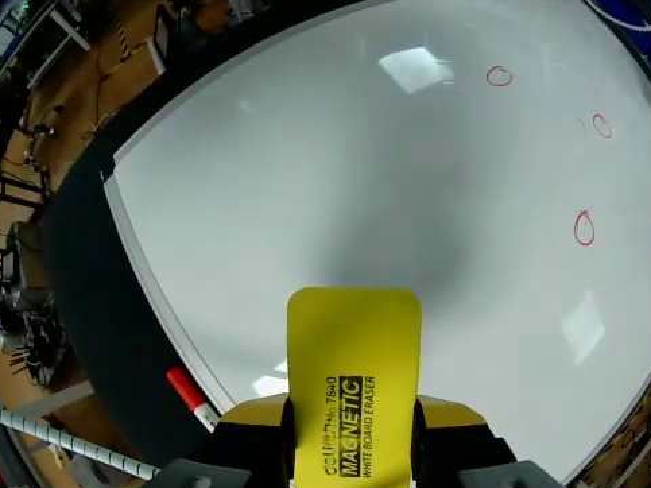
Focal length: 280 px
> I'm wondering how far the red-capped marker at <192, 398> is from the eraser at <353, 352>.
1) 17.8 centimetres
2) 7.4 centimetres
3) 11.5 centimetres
1
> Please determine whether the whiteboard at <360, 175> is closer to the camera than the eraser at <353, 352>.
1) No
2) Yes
1
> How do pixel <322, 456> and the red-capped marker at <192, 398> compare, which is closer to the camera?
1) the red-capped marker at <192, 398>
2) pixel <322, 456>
2
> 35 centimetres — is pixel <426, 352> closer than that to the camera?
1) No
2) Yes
2
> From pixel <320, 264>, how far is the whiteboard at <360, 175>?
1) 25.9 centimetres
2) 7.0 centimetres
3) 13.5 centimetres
2
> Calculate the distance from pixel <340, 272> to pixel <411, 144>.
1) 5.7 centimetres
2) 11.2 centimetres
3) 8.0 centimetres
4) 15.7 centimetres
2
